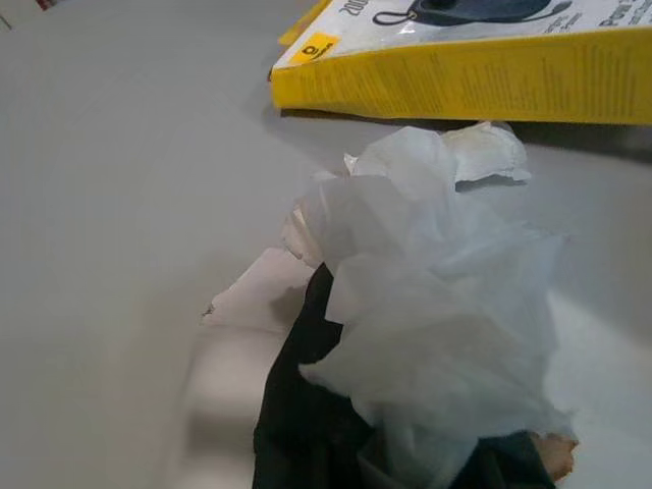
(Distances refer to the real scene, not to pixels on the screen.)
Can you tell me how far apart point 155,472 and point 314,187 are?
105mm

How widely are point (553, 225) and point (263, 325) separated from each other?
0.101m

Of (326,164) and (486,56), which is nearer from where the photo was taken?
(486,56)

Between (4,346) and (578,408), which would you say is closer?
(578,408)

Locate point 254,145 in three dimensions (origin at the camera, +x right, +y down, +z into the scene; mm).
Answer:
(-37, -49, 204)

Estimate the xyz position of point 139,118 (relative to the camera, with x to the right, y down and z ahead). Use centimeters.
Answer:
(-11.2, -7.4, 24.3)

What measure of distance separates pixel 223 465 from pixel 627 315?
0.403 ft

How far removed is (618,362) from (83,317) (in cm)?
18.7

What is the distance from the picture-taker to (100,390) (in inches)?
5.81

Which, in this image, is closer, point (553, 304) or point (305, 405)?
point (305, 405)

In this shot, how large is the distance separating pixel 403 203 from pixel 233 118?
6.83 inches

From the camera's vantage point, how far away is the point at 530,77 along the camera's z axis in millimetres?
142

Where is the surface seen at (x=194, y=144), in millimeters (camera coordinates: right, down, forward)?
(-71, -52, 216)

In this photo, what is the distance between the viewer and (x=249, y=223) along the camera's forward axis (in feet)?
0.573

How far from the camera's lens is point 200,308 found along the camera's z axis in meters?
0.155

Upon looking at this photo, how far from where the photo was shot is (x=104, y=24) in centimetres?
33.6

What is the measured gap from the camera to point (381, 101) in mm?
178

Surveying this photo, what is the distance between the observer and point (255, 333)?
136mm

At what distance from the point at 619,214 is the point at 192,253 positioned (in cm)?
15.7

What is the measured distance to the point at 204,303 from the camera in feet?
0.511

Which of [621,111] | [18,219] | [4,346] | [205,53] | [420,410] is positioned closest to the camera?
[420,410]

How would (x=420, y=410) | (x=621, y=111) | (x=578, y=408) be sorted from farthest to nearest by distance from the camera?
(x=621, y=111) → (x=578, y=408) → (x=420, y=410)

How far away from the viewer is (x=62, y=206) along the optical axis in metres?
0.214
